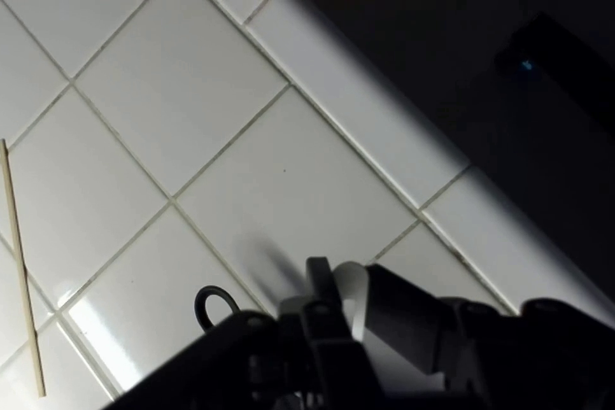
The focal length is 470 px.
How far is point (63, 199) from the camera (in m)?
0.320
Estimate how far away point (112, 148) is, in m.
0.312
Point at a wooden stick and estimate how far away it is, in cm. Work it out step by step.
Pixel: (4, 148)
Opposite edges: (1, 139), (41, 396)
Size in the image = sqrt((41 - 1)^2 + (396 - 139)^2) = 260 px
Real size ≈ 18.3 cm
Distance from the camera = focal length * real size / size in the image = 470 * 18.3 / 260 = 33.1 cm
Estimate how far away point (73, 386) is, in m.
0.312
